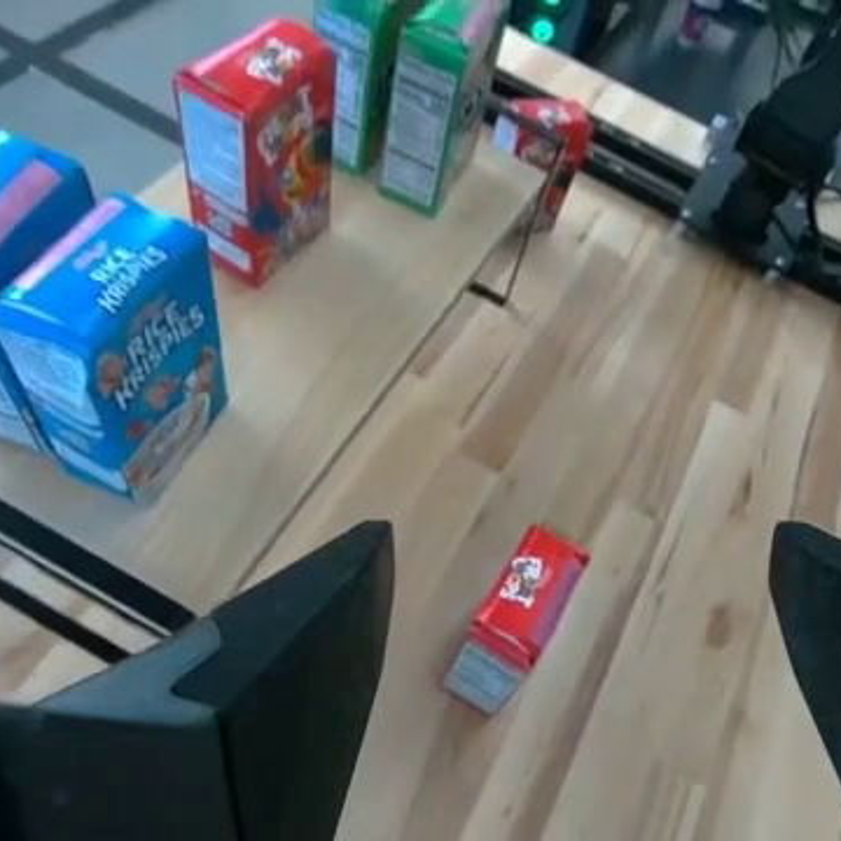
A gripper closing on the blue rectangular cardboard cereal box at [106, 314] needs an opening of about 3.6 inches.
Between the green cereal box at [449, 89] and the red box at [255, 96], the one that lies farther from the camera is the green cereal box.
